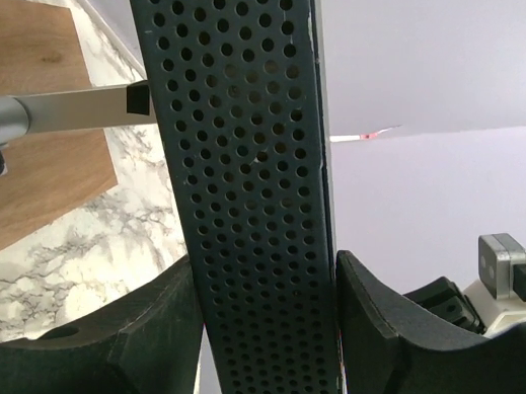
Prompt: What is the depth value of the wooden board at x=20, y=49 in cm?
Response: about 39.4 centimetres

Prompt: Looking at the gripper, is the wooden board off to its left or its right?
Response: left

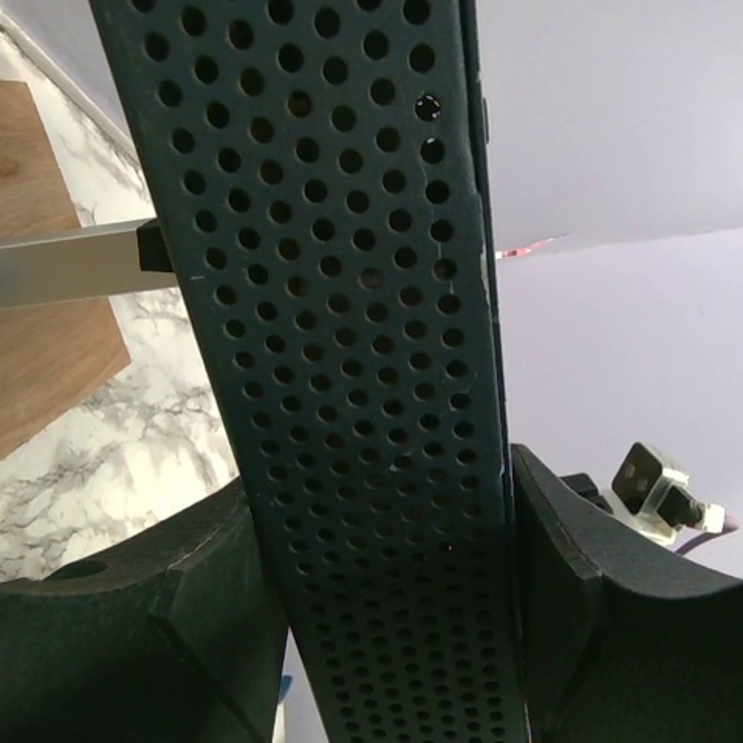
Prompt: What is the depth value of the wooden board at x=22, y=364 in cm?
Response: about 39.8 centimetres

Prompt: Looking at the gripper, is the wooden board off to its left or its right?
Response: left

